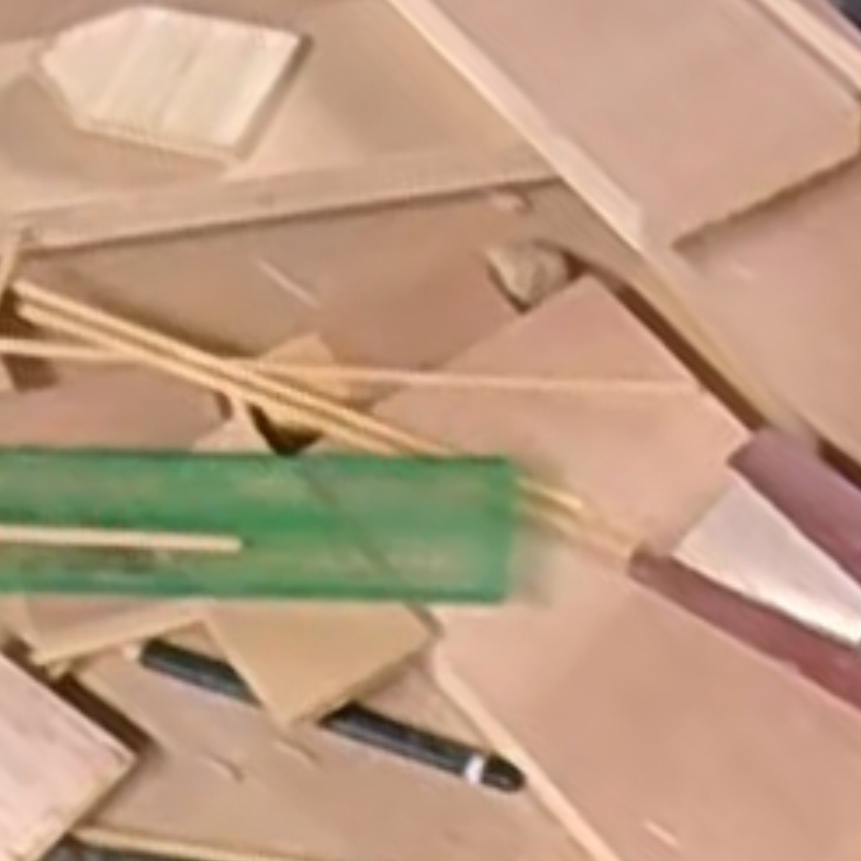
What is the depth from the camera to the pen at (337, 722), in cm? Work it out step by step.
Opposite edges: (141, 648), (523, 781)
Physical span across the view ~ 11.3 cm
Apparent span = sqrt((523 - 141)**2 + (781 - 648)**2) = 404 px
Focal length ~ 2380 px
Distance = focal length * physical span / apparent span = 2380 * 11.3 / 404 = 66.6 cm
